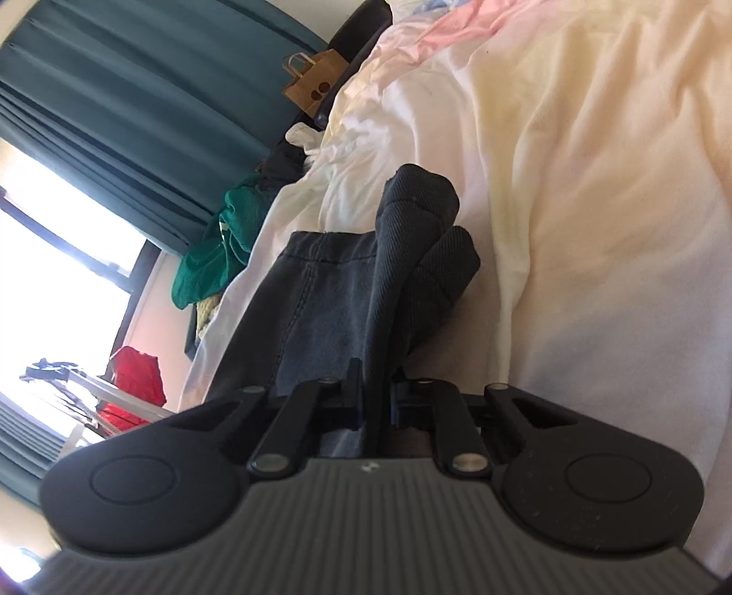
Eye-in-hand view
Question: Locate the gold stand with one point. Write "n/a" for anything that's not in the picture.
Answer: n/a

Question: How far does the camera sit from the surface at (341, 14) (mm)? Number only.
Answer: 1262

Question: Point to the bed sheet. Write "n/a" for anything that's not in the picture.
Answer: (595, 229)

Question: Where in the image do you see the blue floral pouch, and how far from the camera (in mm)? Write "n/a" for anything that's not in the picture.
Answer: n/a

Question: 100 mm: is the surface at (352, 231) farther than that from the camera? Write 1 for yes and 0 for no.
Answer: 1

Question: Checking: how far is the paper bag from my camera right now (mm)? Number only. Write "n/a" for anything that's not in the picture.
Answer: 1244

